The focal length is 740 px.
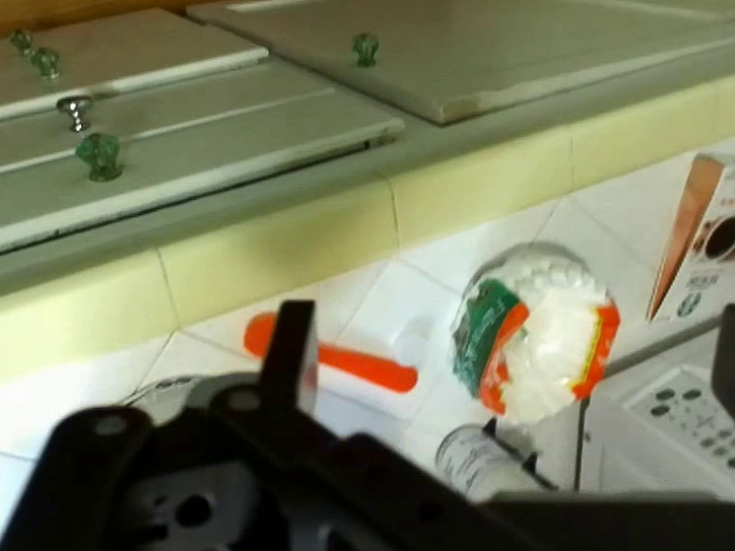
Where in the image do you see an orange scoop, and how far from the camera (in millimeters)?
(369,365), 535 millimeters

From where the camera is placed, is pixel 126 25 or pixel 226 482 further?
pixel 126 25

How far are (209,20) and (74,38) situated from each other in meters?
0.20

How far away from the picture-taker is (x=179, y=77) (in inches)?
30.52

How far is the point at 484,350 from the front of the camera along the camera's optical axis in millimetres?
528

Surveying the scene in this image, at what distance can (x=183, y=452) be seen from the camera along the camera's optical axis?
0.369 ft

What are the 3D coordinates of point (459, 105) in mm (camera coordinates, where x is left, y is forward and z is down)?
(-73, 588, -136)

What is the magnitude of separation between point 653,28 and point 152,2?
79.5cm

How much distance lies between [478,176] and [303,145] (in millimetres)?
133

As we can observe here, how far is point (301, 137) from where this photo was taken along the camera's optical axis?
56.9cm

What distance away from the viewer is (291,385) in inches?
4.90

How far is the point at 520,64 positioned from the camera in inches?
26.65

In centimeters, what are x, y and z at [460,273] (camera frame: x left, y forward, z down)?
(-6.8, 54.7, -0.2)

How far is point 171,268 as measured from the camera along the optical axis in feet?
1.42

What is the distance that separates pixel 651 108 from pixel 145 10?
0.89 meters

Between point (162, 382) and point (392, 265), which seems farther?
point (392, 265)

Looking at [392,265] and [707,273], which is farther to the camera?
[707,273]

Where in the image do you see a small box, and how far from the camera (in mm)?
(717,232), 679 mm

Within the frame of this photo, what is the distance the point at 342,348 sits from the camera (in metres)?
0.52
